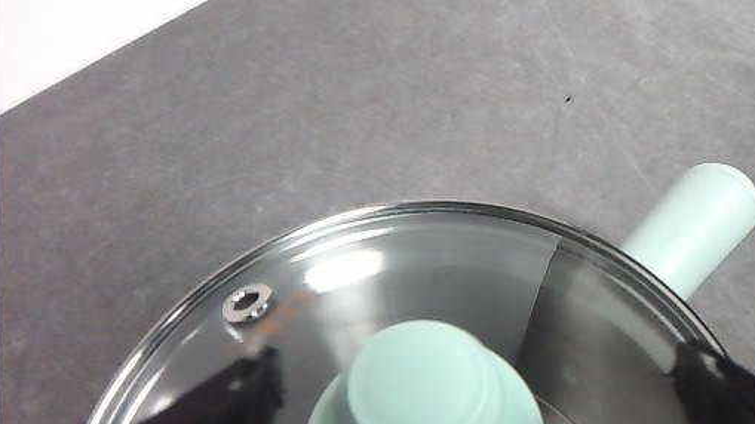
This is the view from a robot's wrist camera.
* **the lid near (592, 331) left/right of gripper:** right
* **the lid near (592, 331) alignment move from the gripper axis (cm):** 3 right; 3 down
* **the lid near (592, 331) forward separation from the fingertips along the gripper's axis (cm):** 6
